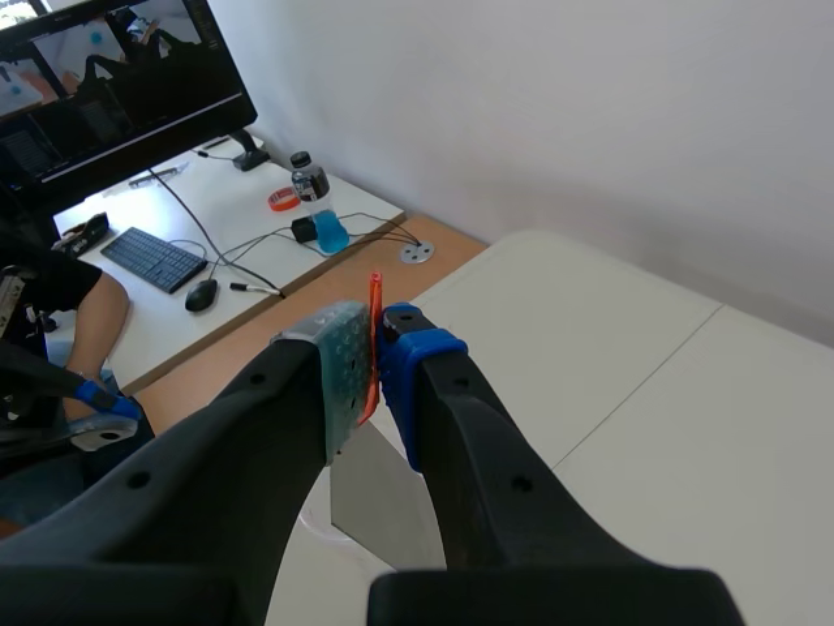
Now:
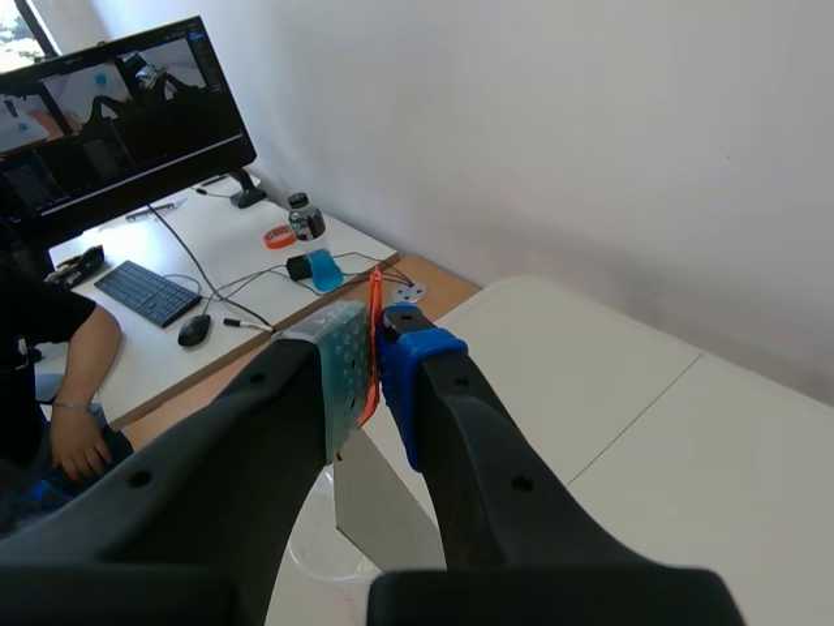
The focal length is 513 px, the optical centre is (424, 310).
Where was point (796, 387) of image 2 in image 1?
[818, 341]
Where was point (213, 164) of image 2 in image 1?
[213, 126]
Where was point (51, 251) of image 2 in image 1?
[56, 218]
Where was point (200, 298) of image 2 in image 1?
[205, 262]
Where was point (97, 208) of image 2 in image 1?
[98, 173]
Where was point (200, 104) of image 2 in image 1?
[196, 62]
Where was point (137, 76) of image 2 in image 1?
[129, 31]
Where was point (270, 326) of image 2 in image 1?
[277, 290]
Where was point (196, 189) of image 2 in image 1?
[197, 152]
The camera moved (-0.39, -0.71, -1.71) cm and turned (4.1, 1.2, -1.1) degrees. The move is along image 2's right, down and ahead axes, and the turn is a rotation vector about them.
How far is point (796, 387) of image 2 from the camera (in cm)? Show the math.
Same point in image 1: (818, 341)
Lens distortion: small
With the camera's turn undone = (818, 341) rotated by (-4.1, -1.2, 1.1) degrees = (803, 385)
Shift in x = 803 - 796 = 7 px, too small to triangulate
Depth by eye ~ 63.7 cm
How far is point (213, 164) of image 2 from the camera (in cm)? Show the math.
Same point in image 1: (213, 126)
Lens distortion: small
With the camera's turn undone = (213, 126) rotated by (-4.1, -1.2, 1.1) degrees = (209, 161)
Shift in x = 209 - 213 = -4 px, too small to triangulate
Depth by eye ~ 138.3 cm
